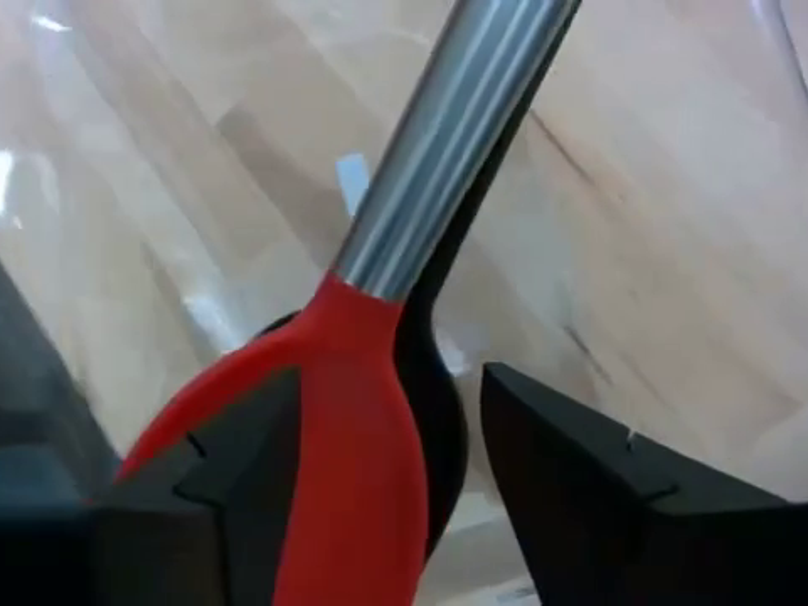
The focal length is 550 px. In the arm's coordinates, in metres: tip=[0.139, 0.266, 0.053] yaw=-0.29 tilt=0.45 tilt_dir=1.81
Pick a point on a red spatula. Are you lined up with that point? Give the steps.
Red spatula: pixel (357, 519)
Spot straight below the gripper: (409, 396)
Error right in the picture ≈ -0.010 m
Error up in the picture ≈ -0.025 m
Picture right, in the arm's axes = (cos(yaw), sin(yaw)) = (cos(-0.29), sin(-0.29)) = (0.958, -0.286)
Picture up, in the arm's axes = (-sin(yaw), cos(yaw)) = (0.286, 0.958)
Move = error right × picture right + error up × picture up = -0.010 × (0.958, -0.286) + (-0.025) × (0.286, 0.958) = (-0.017, -0.021) m
Goal = tip + move = (0.139, 0.266) + (-0.017, -0.021) = (0.122, 0.245) m
Length of the move = √((-0.017)² + (-0.021)²) = 0.027 m
Lined up (within 0.02 m)? 0.027 ≥ 0.02, so no
